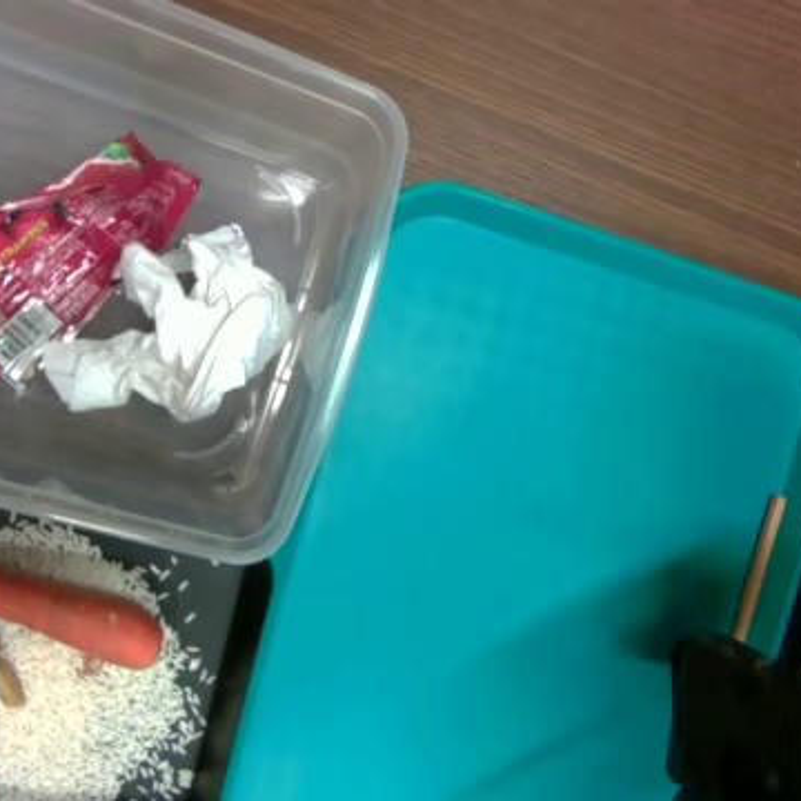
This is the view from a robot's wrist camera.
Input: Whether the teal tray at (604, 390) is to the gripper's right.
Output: Yes.
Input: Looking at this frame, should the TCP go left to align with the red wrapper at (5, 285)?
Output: Yes.
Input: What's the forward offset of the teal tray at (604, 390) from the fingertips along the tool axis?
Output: ~293 millimeters.
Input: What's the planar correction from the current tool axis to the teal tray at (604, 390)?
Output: 149 millimeters to the right and 98 millimeters down.
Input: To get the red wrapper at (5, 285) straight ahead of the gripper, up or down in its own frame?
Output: Down.
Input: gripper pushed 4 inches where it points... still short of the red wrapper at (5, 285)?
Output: Yes.
